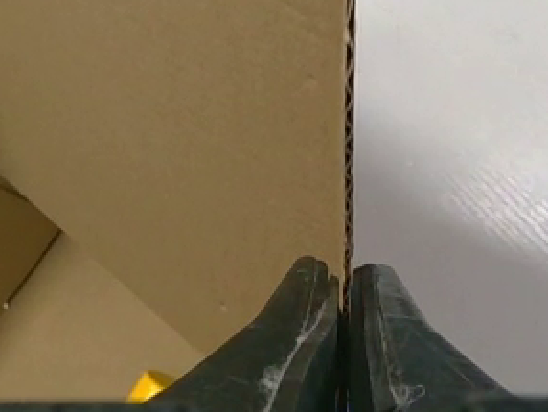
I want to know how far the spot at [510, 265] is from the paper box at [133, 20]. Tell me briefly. Close to 7.0 in.
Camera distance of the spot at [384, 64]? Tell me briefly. That's 14.2 in.
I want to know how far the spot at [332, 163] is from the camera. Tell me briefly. It's 5.9 in away.
